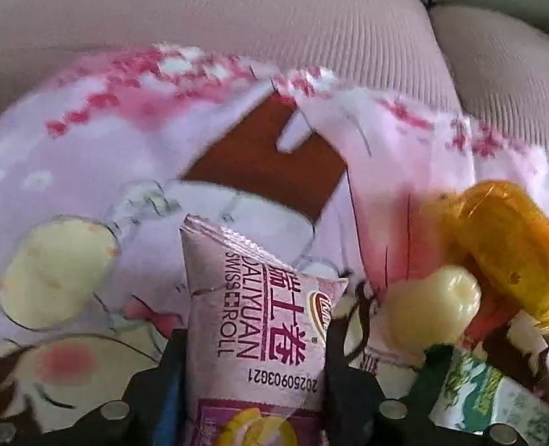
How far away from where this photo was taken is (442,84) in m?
0.395

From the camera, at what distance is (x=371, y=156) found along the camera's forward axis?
0.232m

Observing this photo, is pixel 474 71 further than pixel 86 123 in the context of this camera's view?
Yes

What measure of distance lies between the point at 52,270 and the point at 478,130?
0.325 metres

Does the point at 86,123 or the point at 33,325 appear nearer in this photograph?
the point at 33,325

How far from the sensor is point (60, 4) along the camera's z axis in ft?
1.536

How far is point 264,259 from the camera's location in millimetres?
115

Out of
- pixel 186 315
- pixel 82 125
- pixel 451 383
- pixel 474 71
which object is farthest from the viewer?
pixel 474 71

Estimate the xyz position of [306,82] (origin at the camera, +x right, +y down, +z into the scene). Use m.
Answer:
(0.027, -0.114, 0.292)

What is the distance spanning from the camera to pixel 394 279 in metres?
0.182

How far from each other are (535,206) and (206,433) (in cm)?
18.5

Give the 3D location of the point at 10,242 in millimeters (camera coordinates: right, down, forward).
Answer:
(-138, 9, 165)

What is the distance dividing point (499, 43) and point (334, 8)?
281 millimetres

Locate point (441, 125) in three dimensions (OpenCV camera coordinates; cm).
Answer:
(13.7, -8.0, 28.2)

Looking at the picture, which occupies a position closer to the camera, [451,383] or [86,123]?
[451,383]

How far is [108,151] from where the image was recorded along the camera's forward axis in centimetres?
21.5

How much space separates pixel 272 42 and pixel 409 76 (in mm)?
148

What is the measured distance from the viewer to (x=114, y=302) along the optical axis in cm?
15.2

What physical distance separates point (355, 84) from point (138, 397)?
29.5cm

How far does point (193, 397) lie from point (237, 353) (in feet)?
0.054

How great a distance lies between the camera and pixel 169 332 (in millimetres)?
148

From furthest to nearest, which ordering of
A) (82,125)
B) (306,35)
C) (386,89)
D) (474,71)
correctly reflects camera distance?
(474,71) → (306,35) → (386,89) → (82,125)

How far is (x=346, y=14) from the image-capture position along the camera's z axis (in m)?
0.452
